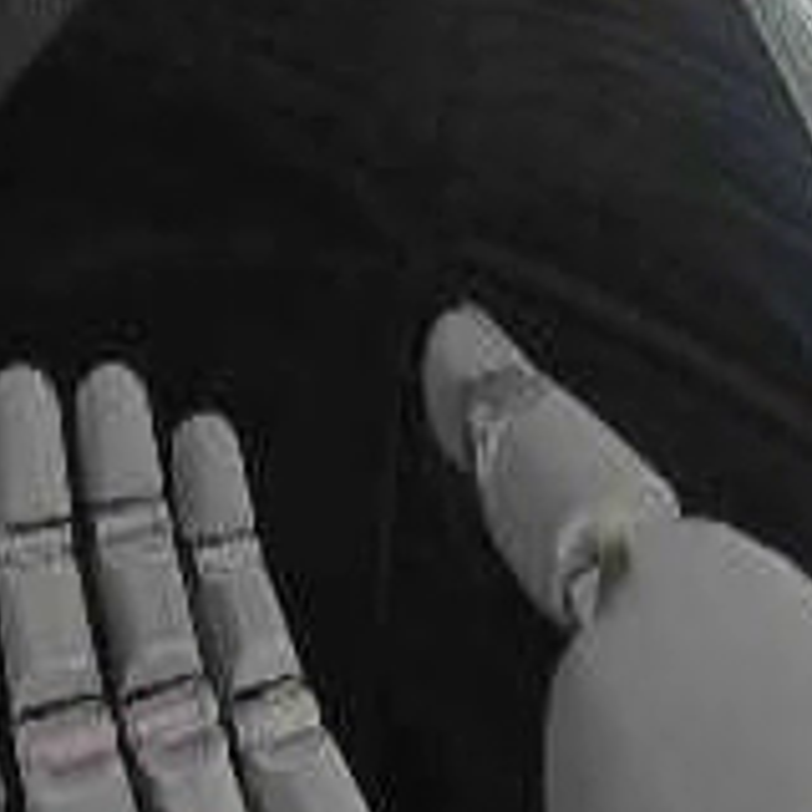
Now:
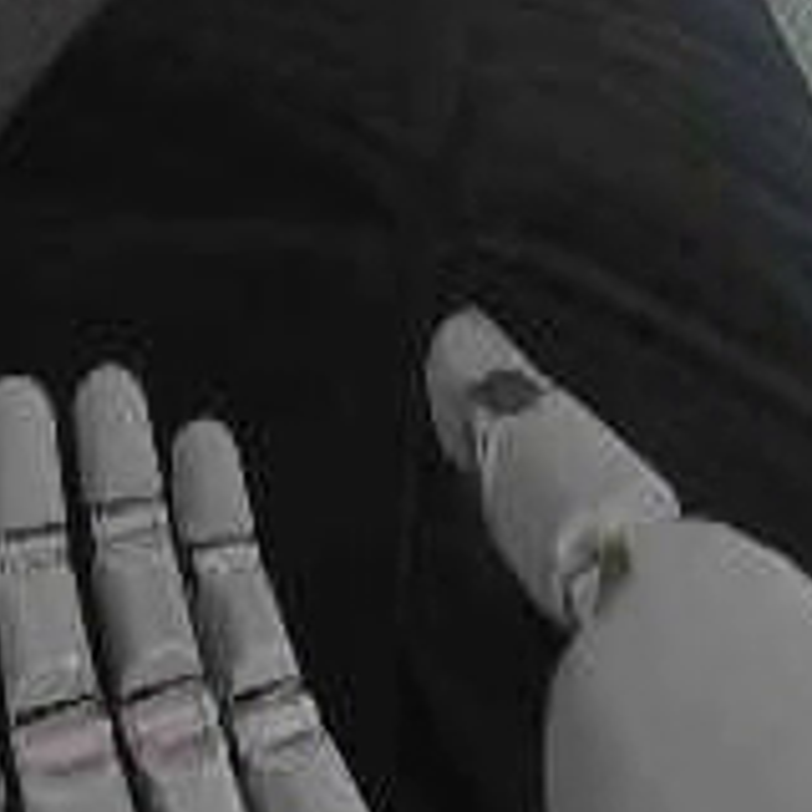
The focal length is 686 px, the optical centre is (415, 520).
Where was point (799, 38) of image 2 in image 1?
[782, 48]
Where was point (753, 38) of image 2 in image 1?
[736, 48]
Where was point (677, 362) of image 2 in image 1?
[662, 376]
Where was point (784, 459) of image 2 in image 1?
[769, 473]
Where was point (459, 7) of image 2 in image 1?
[443, 17]
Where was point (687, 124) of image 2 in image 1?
[672, 135]
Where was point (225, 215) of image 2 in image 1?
[205, 228]
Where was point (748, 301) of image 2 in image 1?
[733, 314]
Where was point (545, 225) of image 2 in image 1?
[529, 238]
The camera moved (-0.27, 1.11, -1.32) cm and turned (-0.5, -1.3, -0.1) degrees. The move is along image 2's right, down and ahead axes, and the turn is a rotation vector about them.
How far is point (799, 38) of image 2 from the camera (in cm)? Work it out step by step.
Same point in image 1: (782, 48)
Lens distortion: too large to triangulate
Estimated depth ≈ 196.9 cm
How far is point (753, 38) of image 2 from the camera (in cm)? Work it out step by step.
Same point in image 1: (736, 48)
Lens distortion: too large to triangulate
Estimated depth ≈ 186.0 cm
